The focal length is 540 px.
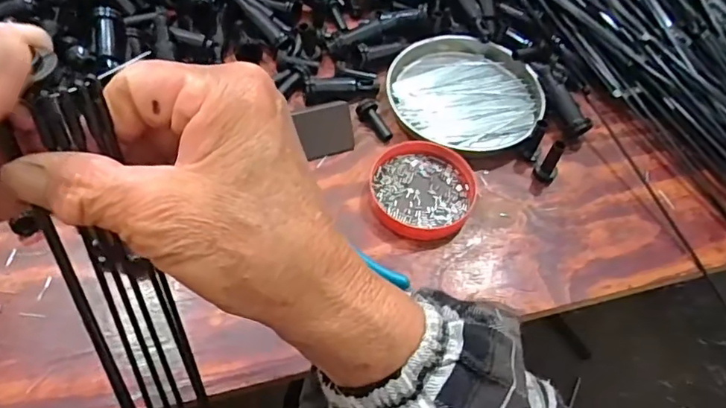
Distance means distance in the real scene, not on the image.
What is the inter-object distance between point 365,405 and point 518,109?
0.351 m

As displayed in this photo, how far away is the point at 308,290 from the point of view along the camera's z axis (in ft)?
0.580

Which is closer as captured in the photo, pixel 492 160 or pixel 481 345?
pixel 481 345

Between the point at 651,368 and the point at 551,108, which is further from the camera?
the point at 651,368

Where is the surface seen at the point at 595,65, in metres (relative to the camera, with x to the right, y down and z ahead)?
(0.217, -0.130, 0.509)

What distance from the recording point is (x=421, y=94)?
48.9 cm

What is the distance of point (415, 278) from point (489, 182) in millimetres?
114

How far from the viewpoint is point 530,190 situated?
1.463 ft

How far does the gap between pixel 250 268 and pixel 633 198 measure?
38.1 centimetres

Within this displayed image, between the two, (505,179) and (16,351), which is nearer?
(16,351)

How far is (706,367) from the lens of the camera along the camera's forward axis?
1.216m

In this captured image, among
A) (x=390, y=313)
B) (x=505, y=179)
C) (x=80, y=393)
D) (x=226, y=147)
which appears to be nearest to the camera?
(x=226, y=147)

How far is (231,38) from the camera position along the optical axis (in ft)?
1.654

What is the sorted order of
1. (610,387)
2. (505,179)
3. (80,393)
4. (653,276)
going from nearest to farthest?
(80,393) → (653,276) → (505,179) → (610,387)

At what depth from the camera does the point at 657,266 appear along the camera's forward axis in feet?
1.346

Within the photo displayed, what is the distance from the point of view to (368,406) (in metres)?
0.203

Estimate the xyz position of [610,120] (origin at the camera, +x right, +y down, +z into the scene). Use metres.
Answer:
(0.230, -0.078, 0.506)

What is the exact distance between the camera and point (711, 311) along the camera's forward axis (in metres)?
1.279

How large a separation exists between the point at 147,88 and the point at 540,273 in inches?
12.24

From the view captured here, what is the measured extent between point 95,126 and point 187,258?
0.198 ft

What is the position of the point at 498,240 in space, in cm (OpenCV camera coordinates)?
(10.4, 2.8, 41.8)

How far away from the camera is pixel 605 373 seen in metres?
1.125

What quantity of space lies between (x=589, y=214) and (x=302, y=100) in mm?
259
